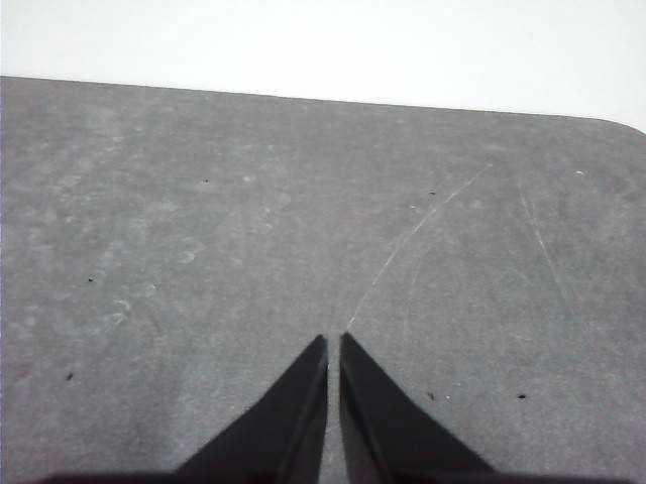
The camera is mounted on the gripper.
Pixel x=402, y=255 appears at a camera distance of 14.6 in.
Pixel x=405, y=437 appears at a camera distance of 2.9 in.
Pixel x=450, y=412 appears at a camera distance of 9.8 in.
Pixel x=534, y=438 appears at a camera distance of 9.5 in.
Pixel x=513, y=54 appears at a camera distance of 25.5 in.
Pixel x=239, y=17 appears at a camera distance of 24.3 in.
